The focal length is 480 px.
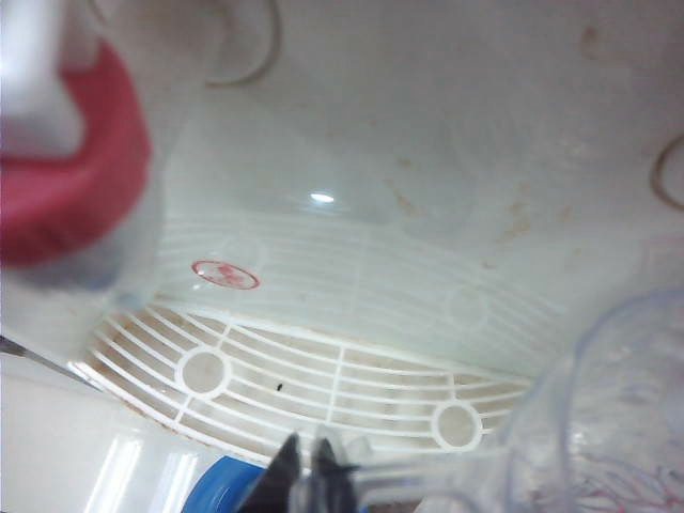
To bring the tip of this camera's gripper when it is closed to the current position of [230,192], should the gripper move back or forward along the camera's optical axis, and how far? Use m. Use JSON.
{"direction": "forward", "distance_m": 0.033}

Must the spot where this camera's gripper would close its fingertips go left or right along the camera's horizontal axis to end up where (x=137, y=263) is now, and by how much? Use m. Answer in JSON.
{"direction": "left", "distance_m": 0.074}

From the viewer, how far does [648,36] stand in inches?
2.68

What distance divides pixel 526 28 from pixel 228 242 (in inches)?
4.45

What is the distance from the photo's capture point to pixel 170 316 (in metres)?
0.23

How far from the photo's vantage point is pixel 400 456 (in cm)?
22.1

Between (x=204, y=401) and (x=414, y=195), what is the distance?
15.2 cm

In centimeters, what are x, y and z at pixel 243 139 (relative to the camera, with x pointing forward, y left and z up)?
(10.6, 2.4, 2.6)

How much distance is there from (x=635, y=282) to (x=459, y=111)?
8.1 cm

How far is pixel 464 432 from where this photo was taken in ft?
0.75

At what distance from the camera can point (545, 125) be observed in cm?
8.6

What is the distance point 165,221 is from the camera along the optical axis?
0.15m

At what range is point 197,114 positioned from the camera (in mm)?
101

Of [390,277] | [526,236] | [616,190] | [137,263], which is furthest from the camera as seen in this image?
[137,263]

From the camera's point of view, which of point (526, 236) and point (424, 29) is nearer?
point (424, 29)

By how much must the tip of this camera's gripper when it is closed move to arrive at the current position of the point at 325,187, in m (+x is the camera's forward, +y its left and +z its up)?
(0.023, -0.003, 0.055)

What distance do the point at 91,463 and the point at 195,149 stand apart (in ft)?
2.19

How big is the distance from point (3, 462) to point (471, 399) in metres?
0.66

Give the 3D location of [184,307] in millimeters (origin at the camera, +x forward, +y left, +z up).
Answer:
(229, 78, -23)

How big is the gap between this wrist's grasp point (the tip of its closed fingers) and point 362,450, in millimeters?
135

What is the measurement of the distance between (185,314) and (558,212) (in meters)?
0.18

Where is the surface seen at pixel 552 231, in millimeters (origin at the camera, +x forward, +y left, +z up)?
(117, -48, 6)

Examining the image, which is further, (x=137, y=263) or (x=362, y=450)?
(x=362, y=450)

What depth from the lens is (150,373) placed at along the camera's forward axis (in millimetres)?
217

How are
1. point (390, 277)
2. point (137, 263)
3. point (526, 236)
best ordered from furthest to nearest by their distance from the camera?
point (137, 263) → point (390, 277) → point (526, 236)

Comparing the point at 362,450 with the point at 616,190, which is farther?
the point at 362,450

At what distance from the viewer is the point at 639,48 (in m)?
0.07
